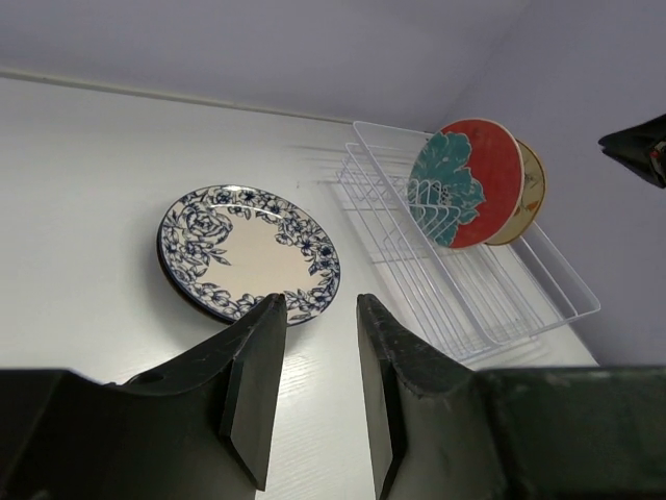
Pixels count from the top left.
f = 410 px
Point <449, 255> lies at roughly 0.736 metres from the camera.
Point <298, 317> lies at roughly 0.445 metres from the camera.
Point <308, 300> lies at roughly 0.474 metres from the camera.
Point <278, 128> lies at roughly 0.739 metres from the camera.
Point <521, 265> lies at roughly 0.840 metres from the camera.
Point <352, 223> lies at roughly 0.662 metres from the camera.
